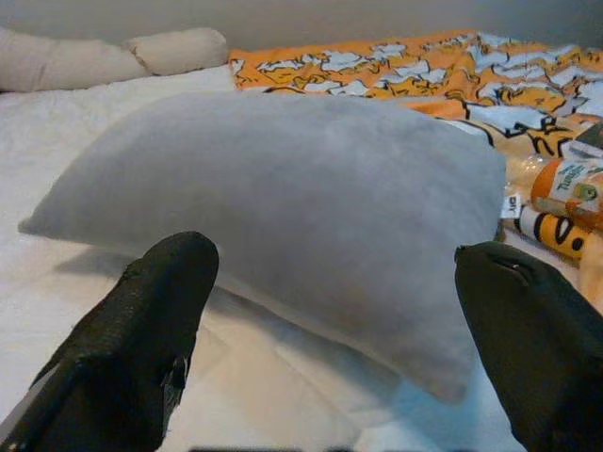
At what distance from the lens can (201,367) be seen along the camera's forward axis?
0.314 m

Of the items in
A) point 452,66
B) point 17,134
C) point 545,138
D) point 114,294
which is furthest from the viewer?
point 452,66

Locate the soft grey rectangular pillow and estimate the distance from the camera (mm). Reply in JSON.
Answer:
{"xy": [283, 207], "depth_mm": 259}

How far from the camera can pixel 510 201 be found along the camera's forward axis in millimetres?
331

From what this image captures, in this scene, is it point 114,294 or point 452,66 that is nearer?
point 114,294

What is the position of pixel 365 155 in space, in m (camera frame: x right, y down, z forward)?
(0.042, -0.052, 0.278)

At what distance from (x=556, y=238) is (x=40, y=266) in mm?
539

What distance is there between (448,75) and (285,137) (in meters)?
0.699

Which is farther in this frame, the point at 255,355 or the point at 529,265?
the point at 255,355

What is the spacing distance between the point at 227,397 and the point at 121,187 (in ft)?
0.633

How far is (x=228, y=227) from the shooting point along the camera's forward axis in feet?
0.887

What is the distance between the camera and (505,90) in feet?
2.569

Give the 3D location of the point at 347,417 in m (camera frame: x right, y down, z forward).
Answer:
(0.031, 0.143, 0.290)

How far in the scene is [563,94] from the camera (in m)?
0.735

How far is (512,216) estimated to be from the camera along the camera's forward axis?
1.062 feet

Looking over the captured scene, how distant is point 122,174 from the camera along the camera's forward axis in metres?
0.325

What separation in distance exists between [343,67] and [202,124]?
786 millimetres

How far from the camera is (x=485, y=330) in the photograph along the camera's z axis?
0.087 m
